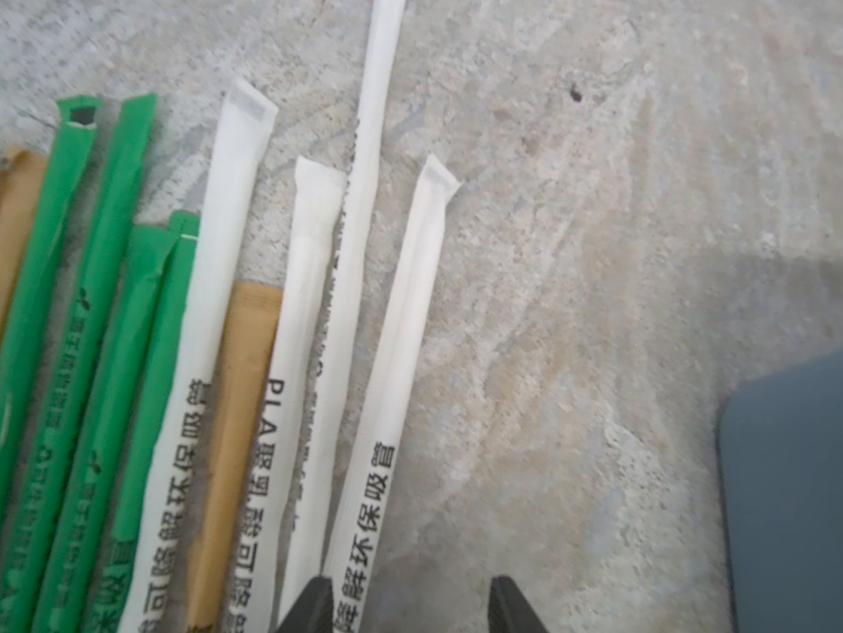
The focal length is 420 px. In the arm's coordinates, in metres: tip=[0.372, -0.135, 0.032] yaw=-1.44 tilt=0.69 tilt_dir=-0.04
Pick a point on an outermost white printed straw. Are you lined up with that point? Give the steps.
Outermost white printed straw: at (380, 428)
Going straight down, the gripper lands at: (406, 570)
Offset right in the picture ~ -0.007 m
Offset up in the picture ~ 0.035 m
Picture right, in the arm's axes = (cos(yaw), sin(yaw)) = (cos(-1.44), sin(-1.44)) = (0.130, -0.991)
Picture up, in the arm's axes = (-sin(yaw), cos(yaw)) = (0.991, 0.130)
Move = offset right * picture right + offset up * picture up = -0.007 * (0.130, -0.991) + 0.035 * (0.991, 0.130) = (0.034, 0.011) m
Target = tip + move = (0.372, -0.135) + (0.034, 0.011) = (0.406, -0.124) m
Length of the move = sqrt(0.034**2 + 0.011**2) = 0.036 m
Lined up (within 0.02 m)? 0.036 >= 0.02, so no
